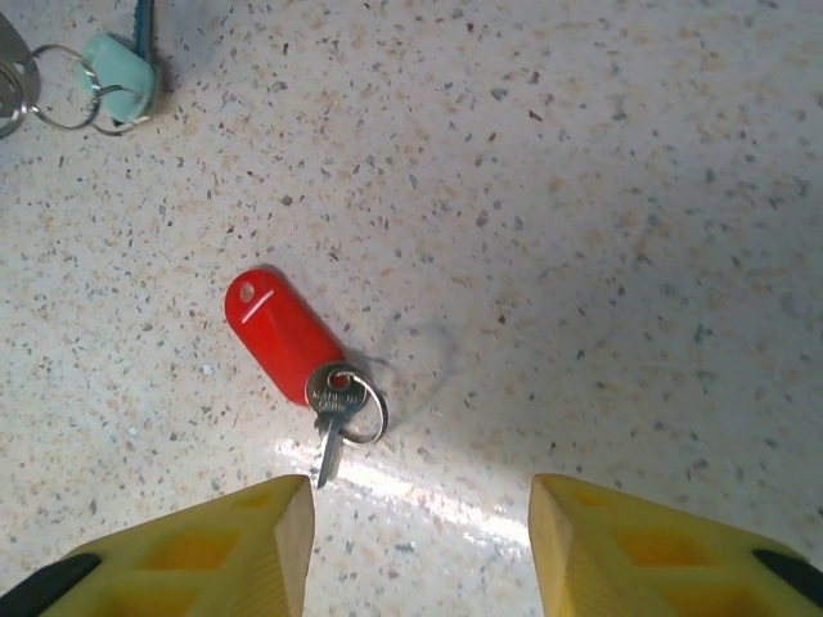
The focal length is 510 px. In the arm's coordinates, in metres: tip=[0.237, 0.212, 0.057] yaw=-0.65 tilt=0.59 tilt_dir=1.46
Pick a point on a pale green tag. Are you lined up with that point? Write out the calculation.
Pale green tag: at (118, 75)
Spot straight below the gripper: (476, 446)
Error right in the image ~ -0.113 m
Error up in the image ~ 0.116 m
Image right, in the arm's axes = (cos(yaw), sin(yaw)) = (cos(-0.65), sin(-0.65)) = (0.796, -0.605)
Image up, in the arm's axes = (-sin(yaw), cos(yaw)) = (0.605, 0.796)
Move = error right * image right + error up * image up = -0.113 * (0.796, -0.605) + 0.116 * (0.605, 0.796) = (-0.020, 0.161) m
New position = tip + move = (0.237, 0.212) + (-0.020, 0.161) = (0.217, 0.373) m
Length of the move = sqrt((-0.020)**2 + 0.161**2) = 0.162 m
Lined up (within 0.02 m)? 0.162 >= 0.02, so no
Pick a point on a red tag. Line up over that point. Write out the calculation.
Red tag: at (283, 337)
Spot straight below the gripper: (476, 446)
Error right in the image ~ -0.057 m
Error up in the image ~ 0.030 m
Image right, in the arm's axes = (cos(yaw), sin(yaw)) = (cos(-0.65), sin(-0.65)) = (0.796, -0.605)
Image up, in the arm's axes = (-sin(yaw), cos(yaw)) = (0.605, 0.796)
Move = error right * image right + error up * image up = -0.057 * (0.796, -0.605) + 0.030 * (0.605, 0.796) = (-0.027, 0.058) m
New position = tip + move = (0.237, 0.212) + (-0.027, 0.058) = (0.210, 0.270) m
Length of the move = sqrt((-0.027)**2 + 0.058**2) = 0.064 m
Lined up before moving (within 0.02 m)? 0.064 >= 0.02, so no
